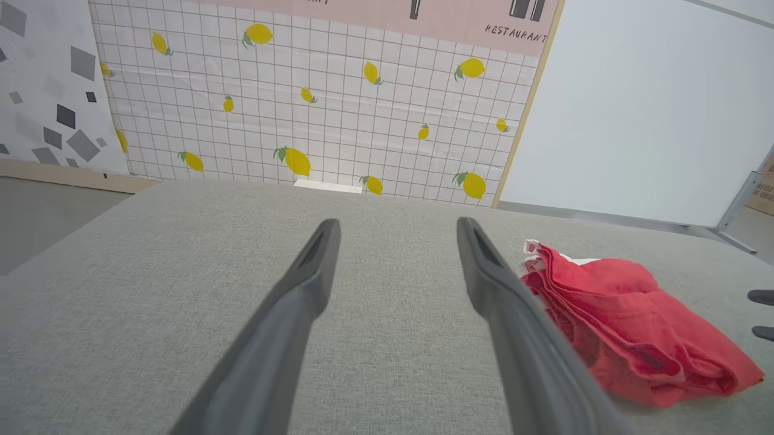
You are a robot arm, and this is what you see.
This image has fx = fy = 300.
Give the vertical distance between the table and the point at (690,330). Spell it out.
Three centimetres
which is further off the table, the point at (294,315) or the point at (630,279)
The point at (294,315)
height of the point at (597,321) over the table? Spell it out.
Four centimetres
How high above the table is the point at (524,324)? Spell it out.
Fifteen centimetres
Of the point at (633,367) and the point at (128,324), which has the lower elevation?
The point at (128,324)
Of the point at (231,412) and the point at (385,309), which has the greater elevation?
The point at (231,412)
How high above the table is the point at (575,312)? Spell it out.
Four centimetres
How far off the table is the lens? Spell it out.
Twenty centimetres
